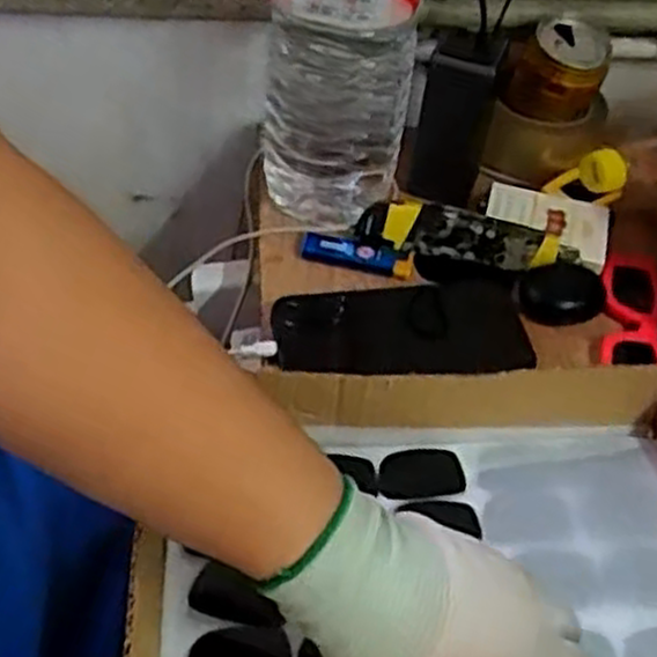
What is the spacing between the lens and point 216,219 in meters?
0.86

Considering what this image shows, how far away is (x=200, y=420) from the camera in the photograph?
0.36 meters

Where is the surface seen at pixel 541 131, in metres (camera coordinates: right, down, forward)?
(0.171, -0.159, 0.715)

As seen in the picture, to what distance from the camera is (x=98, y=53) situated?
27.49 inches

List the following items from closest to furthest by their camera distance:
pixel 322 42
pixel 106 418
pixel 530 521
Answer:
1. pixel 106 418
2. pixel 530 521
3. pixel 322 42

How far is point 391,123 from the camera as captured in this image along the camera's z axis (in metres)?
0.62

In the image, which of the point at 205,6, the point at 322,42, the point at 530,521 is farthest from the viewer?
the point at 205,6

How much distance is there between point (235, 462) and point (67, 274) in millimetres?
98

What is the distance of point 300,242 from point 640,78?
1.176ft

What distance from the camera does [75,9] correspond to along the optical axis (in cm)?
65.9

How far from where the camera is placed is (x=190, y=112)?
0.76 metres

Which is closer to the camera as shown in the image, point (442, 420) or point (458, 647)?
point (458, 647)

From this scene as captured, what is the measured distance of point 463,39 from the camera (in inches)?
24.40

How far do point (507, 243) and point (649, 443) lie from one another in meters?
0.17

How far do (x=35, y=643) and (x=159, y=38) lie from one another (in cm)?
45.1

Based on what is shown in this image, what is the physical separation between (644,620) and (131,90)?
541 millimetres

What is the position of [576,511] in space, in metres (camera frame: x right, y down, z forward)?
(0.137, 0.100, 0.517)

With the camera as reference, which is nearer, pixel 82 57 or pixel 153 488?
pixel 153 488

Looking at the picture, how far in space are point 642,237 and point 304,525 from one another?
0.45 meters

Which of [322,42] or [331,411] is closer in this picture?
[331,411]

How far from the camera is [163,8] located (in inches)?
26.05

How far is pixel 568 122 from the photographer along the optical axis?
0.71 metres

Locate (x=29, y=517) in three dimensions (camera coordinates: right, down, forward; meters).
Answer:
(-0.157, 0.098, 0.474)
